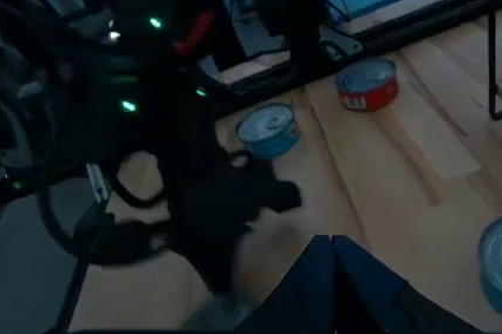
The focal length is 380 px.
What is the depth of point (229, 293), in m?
0.376
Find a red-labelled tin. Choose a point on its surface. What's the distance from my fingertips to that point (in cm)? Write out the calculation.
Where the fingertips would meet: pixel (329, 250), depth ≈ 10.9 cm
Red-labelled tin: pixel (367, 80), depth ≈ 52.4 cm
Forward = object depth - fingertip depth = 52.4 - 10.9 = 41.5 cm
Right of the fingertips ≈ 9.3 cm
Down from the fingertips ≈ -16.2 cm
Total distance = √(forward² + right² + down²) = √(41.5² + 9.3² + (-16.2)²) = 45.5 cm
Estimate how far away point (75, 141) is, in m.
0.261
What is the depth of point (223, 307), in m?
0.367
